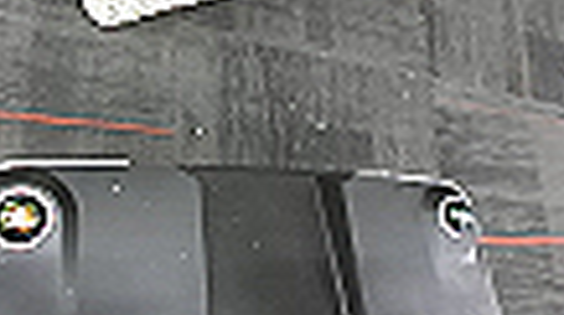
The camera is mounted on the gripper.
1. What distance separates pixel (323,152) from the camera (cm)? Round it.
93
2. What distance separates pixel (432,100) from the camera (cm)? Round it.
112
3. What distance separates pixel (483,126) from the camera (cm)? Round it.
119
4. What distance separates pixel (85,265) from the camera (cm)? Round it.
42
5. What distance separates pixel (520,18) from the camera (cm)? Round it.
138
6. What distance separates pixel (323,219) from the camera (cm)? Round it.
60
